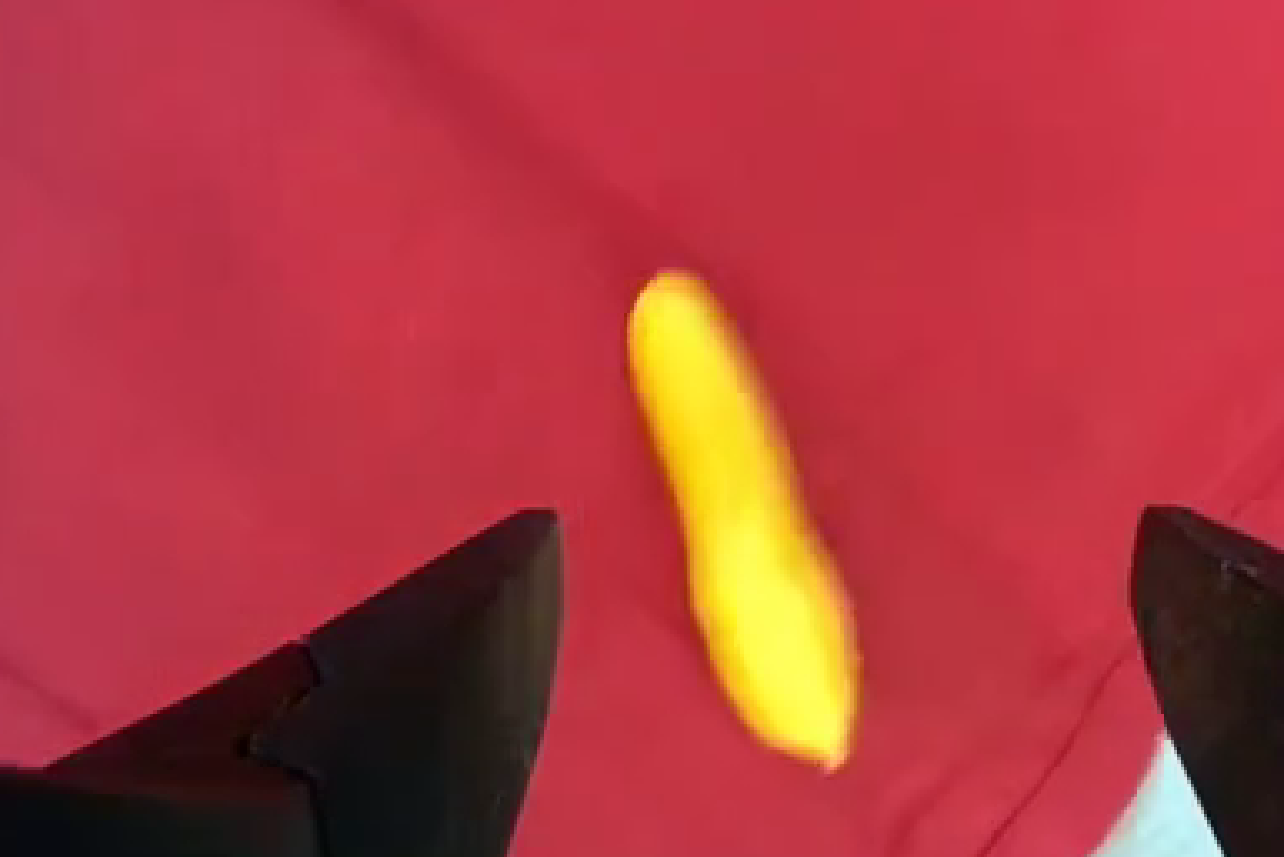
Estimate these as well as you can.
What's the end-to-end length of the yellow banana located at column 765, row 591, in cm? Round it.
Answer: 7 cm
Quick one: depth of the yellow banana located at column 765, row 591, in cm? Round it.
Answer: 14 cm
